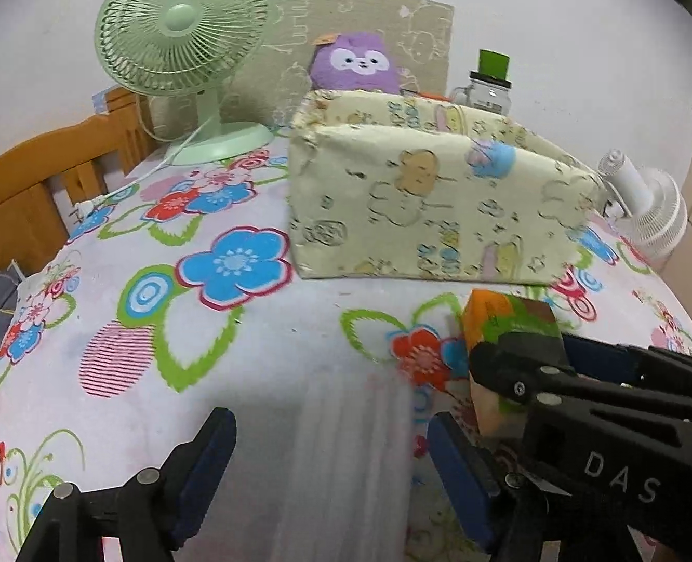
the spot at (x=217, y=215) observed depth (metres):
0.268
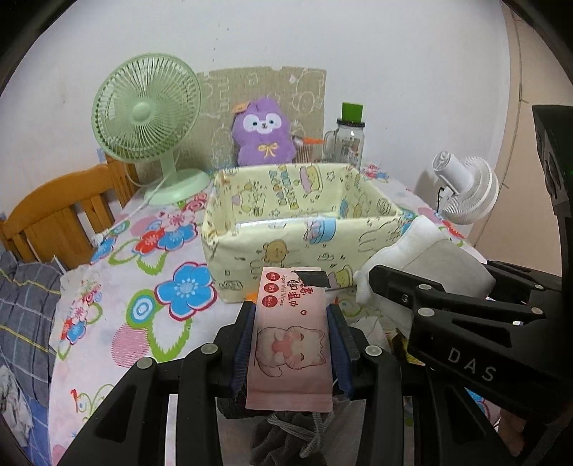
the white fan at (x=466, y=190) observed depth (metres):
0.575
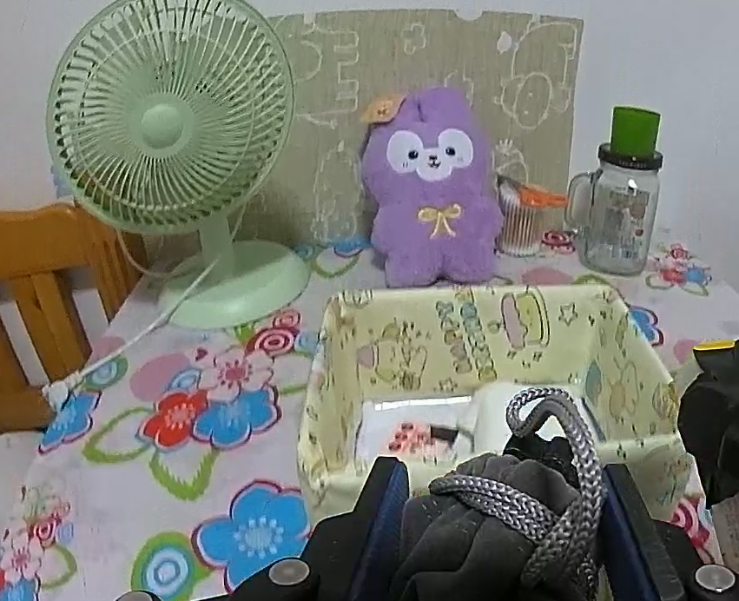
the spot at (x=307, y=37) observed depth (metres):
0.560
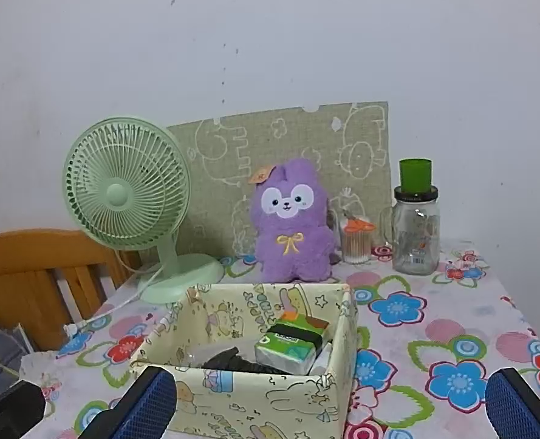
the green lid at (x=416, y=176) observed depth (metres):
0.539
